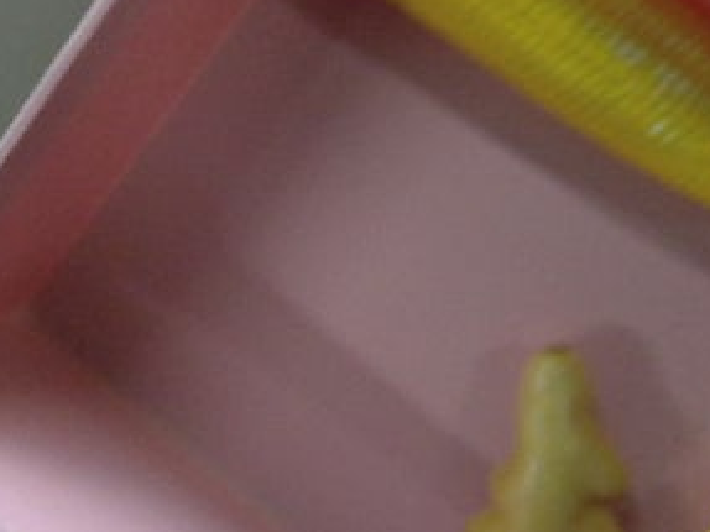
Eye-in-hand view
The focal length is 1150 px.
1. Out of the surface at <498, 58> and the surface at <164, 147>, which one is the farther away?
the surface at <164, 147>
2. camera to the surface at <112, 231> distance pls
No need to be exact. Say it as you would aloud.
thirty-nine centimetres
3. depth from camera for the surface at <614, 439>
No need to be exact. Say it as you would aloud.
thirty-eight centimetres
4. Report the depth value at the surface at <458, 454>. No need to be exact. Say it as you would aloud.
thirty-nine centimetres
5. Quick one: depth of the surface at <562, 404>? No need to be exact. Say it as you would aloud.
thirty-six centimetres
